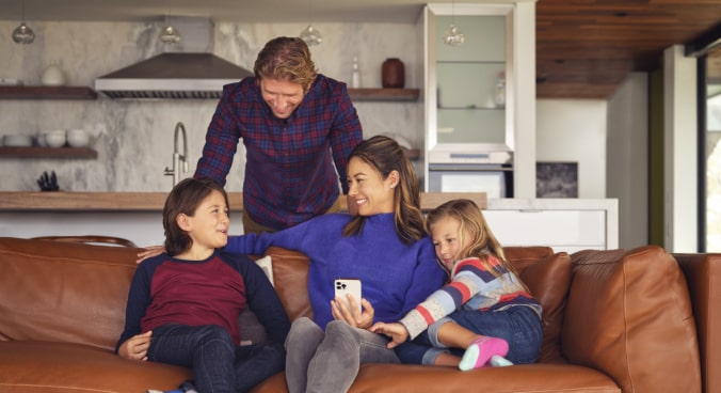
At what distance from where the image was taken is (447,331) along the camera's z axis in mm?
2066

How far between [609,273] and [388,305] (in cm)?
59

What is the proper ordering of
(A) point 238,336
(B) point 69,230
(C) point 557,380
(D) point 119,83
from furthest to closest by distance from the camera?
(D) point 119,83
(B) point 69,230
(A) point 238,336
(C) point 557,380

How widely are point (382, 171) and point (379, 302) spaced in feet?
1.23

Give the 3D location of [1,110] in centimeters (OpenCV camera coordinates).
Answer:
(-270, -65, 617)

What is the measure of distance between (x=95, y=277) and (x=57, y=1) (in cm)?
391

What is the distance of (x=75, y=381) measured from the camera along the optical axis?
183 centimetres

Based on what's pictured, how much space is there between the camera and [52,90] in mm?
5930

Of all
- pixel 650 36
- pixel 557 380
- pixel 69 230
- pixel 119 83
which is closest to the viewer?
pixel 557 380

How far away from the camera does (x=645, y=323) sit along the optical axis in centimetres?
199

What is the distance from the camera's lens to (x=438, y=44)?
19.0 ft

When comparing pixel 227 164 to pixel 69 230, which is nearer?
pixel 227 164

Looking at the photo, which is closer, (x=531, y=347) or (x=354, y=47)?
(x=531, y=347)

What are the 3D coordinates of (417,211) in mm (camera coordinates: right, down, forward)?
(165, 45, 2367)

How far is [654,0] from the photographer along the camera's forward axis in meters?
5.64

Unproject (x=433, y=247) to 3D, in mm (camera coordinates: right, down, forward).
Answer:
(207, 143, 2320)

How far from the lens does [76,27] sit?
6238mm

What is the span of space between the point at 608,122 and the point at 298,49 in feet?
28.1

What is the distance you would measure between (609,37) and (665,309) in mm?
5221

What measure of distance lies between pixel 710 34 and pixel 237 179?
399 cm

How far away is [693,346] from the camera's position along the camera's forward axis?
1.98m

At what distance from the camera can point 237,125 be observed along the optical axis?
102 inches

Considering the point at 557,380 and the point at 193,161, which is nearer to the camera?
the point at 557,380
